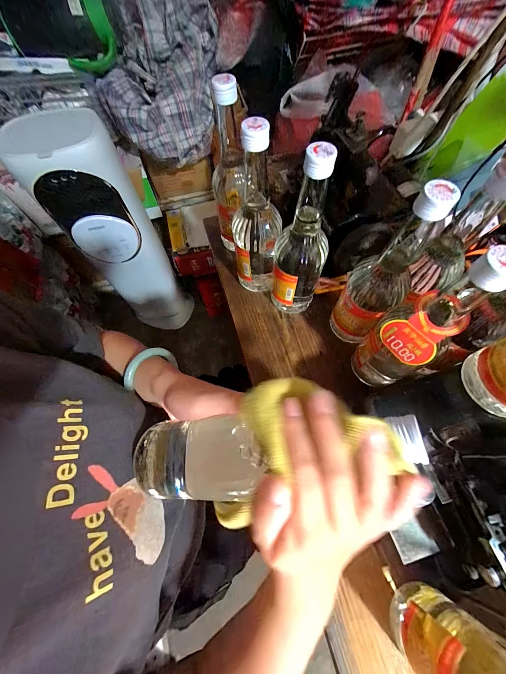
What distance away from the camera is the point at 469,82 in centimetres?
41.0

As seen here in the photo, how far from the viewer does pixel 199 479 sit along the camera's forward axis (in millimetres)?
270

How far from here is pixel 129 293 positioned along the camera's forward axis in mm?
1184

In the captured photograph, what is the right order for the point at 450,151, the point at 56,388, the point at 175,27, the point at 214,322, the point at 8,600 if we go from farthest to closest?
1. the point at 214,322
2. the point at 175,27
3. the point at 450,151
4. the point at 56,388
5. the point at 8,600

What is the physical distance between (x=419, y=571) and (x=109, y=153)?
1093mm

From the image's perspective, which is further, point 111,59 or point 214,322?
point 214,322

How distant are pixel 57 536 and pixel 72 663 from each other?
0.245 ft

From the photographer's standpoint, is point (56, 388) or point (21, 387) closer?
point (21, 387)

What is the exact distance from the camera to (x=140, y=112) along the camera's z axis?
0.691 meters

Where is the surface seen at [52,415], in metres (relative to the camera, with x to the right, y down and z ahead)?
(-0.177, 0.070, 0.227)

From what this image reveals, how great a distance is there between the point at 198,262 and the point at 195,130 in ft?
1.322

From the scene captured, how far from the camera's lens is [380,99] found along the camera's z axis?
89.3cm

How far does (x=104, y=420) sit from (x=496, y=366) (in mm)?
381

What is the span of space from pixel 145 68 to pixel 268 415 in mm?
1038

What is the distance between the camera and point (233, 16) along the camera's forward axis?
2.154ft

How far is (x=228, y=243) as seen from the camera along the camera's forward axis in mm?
499

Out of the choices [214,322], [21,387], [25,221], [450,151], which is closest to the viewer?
[21,387]

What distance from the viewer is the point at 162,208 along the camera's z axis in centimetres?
105.8

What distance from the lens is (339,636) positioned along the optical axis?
27.9 cm

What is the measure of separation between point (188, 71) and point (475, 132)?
0.704m

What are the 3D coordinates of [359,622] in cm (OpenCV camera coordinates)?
(12.0, 31.9, 28.4)

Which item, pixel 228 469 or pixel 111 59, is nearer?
pixel 228 469

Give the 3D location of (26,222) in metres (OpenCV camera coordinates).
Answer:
(-0.815, -0.411, 0.923)
